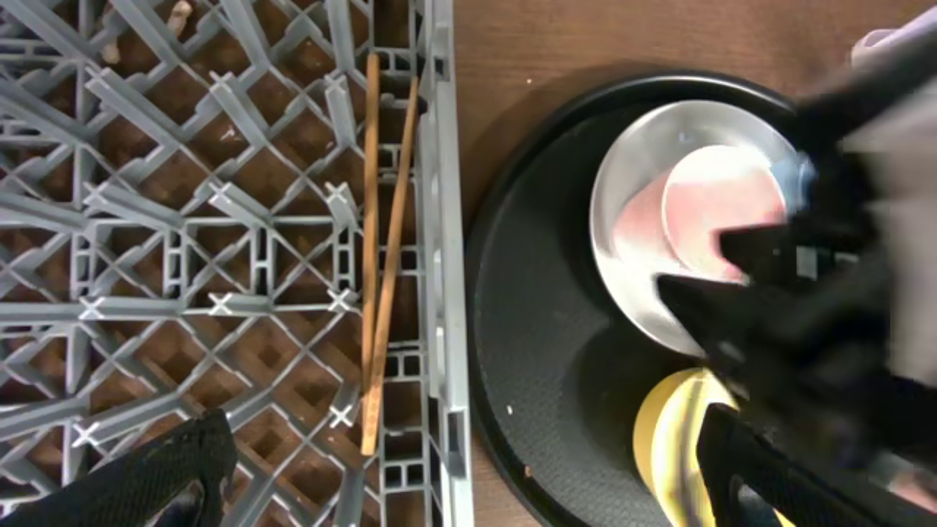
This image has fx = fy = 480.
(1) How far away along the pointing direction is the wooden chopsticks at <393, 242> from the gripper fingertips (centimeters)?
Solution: It's 20.5 centimeters.
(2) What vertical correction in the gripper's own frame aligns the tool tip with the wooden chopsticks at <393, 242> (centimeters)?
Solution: Move the gripper 4.8 centimeters down.
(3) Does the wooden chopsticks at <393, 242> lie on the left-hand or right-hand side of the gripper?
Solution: Pretty sure it's left.
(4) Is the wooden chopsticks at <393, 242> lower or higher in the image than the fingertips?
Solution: In the image, the wooden chopsticks at <393, 242> appears higher than the fingertips.
